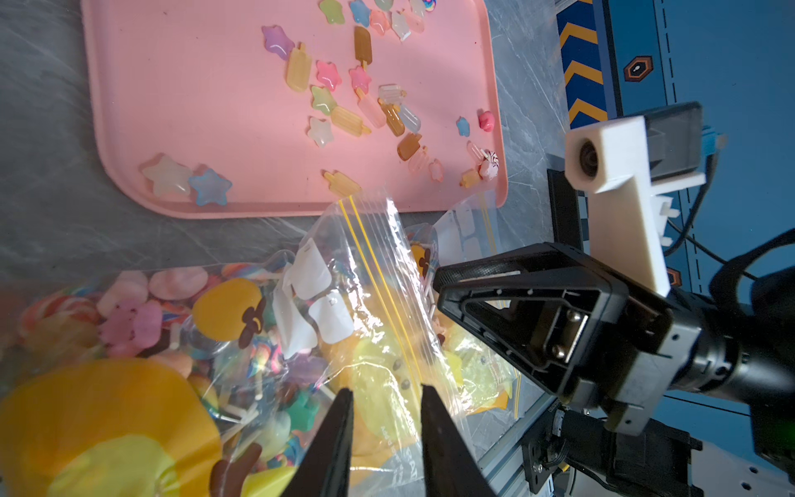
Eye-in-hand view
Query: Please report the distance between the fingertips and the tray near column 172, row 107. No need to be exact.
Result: About 182 mm
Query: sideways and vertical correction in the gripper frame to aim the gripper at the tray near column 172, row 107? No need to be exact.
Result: 121 mm to the left, 82 mm up
